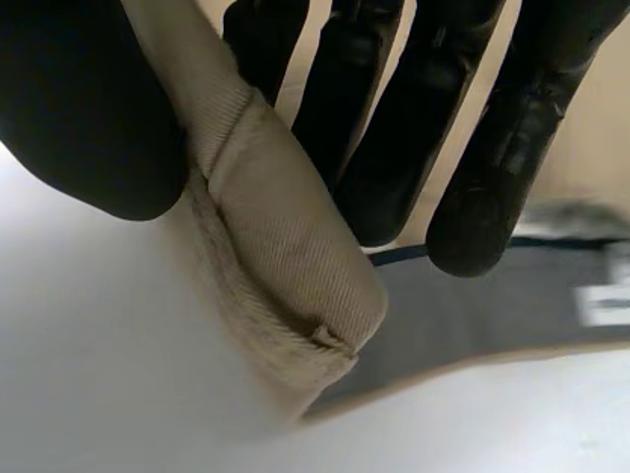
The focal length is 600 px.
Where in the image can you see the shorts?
[289, 236]

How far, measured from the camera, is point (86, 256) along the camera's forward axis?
0.18 m

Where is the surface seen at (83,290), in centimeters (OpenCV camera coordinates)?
(-7.0, 1.6, 17.6)

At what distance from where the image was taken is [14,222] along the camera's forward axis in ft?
0.58

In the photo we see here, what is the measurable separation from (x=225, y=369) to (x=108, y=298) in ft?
0.14

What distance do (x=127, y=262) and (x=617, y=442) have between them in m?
0.20

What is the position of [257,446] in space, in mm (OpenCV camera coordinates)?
(-18, 66, 182)

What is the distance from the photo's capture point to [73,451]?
0.540 feet

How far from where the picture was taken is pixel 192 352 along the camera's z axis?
0.600 ft

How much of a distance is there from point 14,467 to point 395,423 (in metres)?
0.12

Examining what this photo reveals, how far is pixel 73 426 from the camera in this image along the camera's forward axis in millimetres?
166

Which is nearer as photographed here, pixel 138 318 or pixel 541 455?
pixel 138 318

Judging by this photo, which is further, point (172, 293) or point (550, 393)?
point (550, 393)

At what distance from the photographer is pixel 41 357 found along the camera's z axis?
0.558ft

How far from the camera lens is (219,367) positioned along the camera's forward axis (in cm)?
18.5

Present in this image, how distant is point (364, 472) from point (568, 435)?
9.1 centimetres

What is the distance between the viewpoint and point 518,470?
218 millimetres
